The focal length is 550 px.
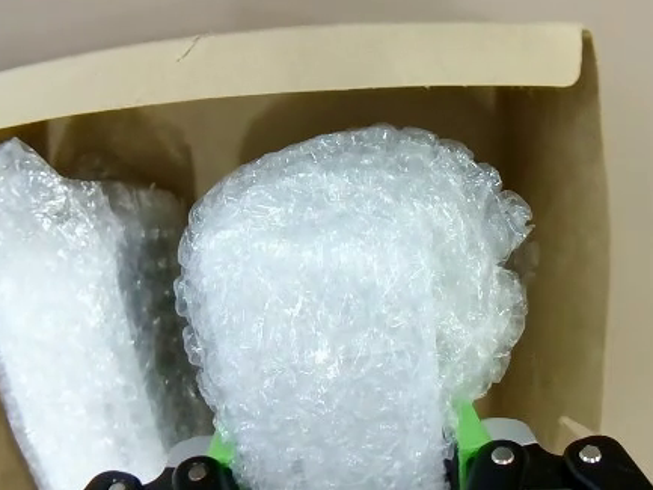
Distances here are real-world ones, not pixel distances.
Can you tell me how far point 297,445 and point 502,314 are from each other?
0.175 feet

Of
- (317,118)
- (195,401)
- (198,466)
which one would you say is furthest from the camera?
(317,118)

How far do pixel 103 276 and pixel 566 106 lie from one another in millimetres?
128

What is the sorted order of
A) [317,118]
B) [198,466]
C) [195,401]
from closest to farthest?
[198,466], [195,401], [317,118]

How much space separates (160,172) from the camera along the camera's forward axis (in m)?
0.205

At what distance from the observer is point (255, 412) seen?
108mm

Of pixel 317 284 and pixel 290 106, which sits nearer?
pixel 317 284

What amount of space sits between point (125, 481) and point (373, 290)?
0.063m

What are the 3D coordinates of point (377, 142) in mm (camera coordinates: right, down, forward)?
(11, -22, 114)

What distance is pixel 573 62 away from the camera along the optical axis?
0.103 m

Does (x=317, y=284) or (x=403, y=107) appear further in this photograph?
(x=403, y=107)

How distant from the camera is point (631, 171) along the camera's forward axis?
196mm

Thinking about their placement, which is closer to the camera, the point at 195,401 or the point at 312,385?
the point at 312,385

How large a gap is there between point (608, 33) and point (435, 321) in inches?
6.00

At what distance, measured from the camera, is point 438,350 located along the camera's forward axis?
0.354 feet

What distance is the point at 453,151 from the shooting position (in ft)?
0.383

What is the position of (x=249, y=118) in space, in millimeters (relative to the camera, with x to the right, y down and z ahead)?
(-29, -47, 198)

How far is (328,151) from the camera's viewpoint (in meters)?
0.112

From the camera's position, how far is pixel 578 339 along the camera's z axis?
5.38 inches

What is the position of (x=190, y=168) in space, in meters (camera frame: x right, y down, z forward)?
(-0.052, -0.029, 0.204)

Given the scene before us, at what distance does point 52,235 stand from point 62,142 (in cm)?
9.0

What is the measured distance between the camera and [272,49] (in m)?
0.108

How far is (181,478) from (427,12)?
17.2 centimetres
